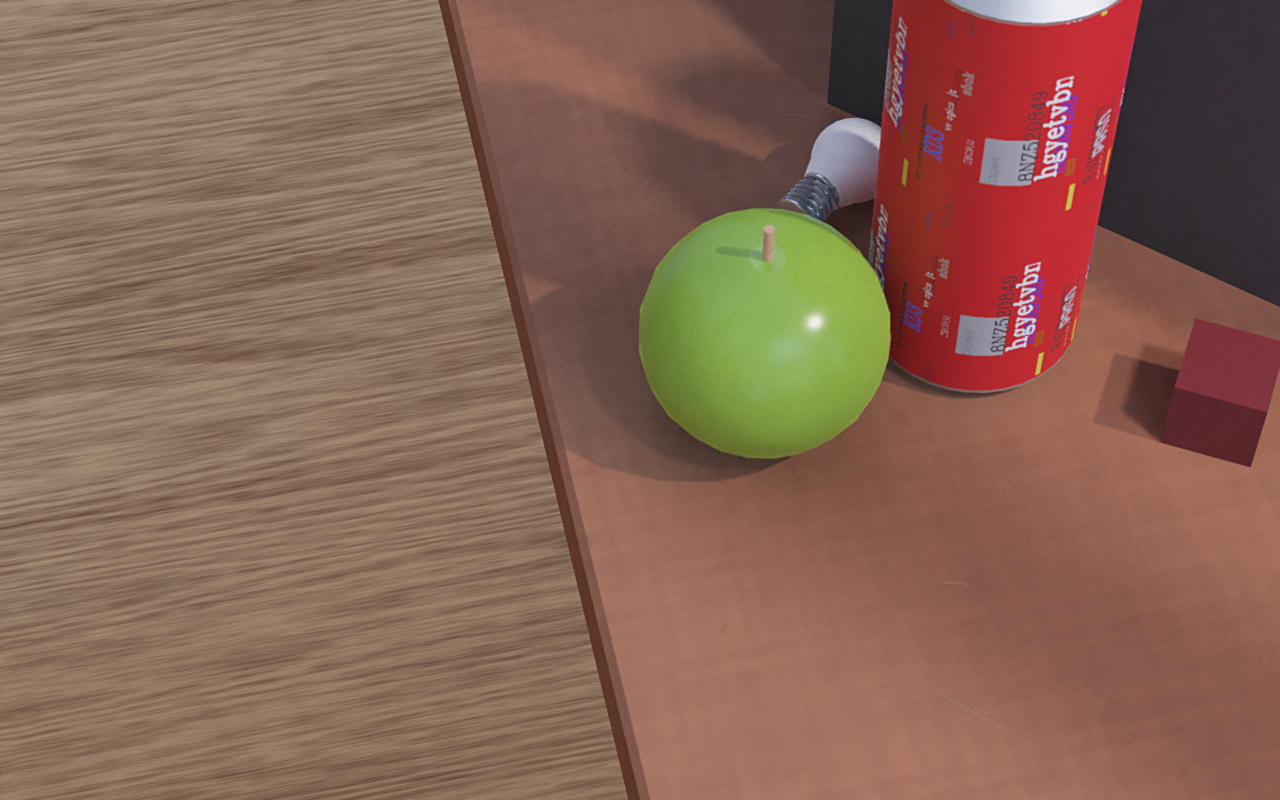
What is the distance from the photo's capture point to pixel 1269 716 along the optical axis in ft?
1.93

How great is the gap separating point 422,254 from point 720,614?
1088mm

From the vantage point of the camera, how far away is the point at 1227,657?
59.8 cm

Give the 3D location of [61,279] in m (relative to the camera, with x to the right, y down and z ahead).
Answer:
(-0.368, -0.077, 1.663)

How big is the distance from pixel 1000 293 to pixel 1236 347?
0.06 m

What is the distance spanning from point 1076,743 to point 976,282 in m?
0.11

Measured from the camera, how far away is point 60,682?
4.866 feet

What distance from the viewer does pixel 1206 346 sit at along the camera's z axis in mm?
625

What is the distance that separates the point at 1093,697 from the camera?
592 millimetres

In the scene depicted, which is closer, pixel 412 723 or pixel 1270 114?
pixel 1270 114

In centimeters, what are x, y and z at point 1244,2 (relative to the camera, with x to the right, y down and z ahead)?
(13.8, -9.1, 59.6)

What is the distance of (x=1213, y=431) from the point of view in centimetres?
62.5

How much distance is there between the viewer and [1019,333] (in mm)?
623

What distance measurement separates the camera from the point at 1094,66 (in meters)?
0.56

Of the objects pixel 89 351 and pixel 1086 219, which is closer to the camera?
pixel 1086 219

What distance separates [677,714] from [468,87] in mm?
206

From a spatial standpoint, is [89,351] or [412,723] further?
[89,351]
